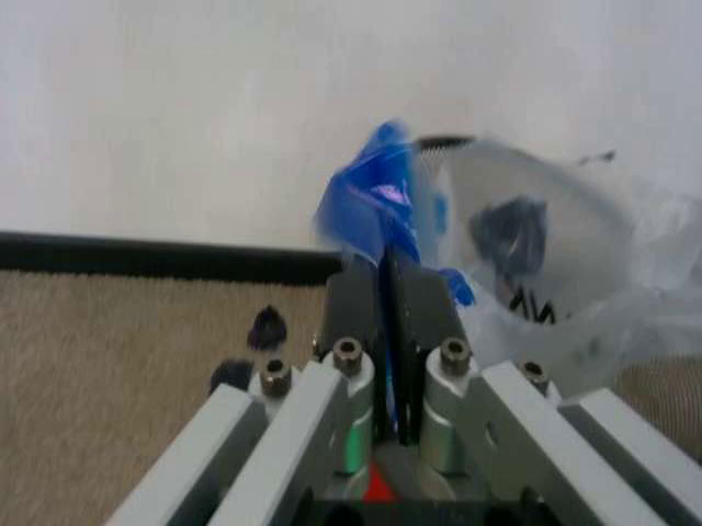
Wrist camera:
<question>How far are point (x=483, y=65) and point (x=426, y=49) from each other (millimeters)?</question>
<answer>69 millimeters</answer>
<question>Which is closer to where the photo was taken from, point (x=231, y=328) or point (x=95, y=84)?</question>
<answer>point (x=95, y=84)</answer>
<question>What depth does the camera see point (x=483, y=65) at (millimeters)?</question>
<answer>397 millimeters</answer>
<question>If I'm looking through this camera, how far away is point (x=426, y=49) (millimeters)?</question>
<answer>382 millimeters</answer>
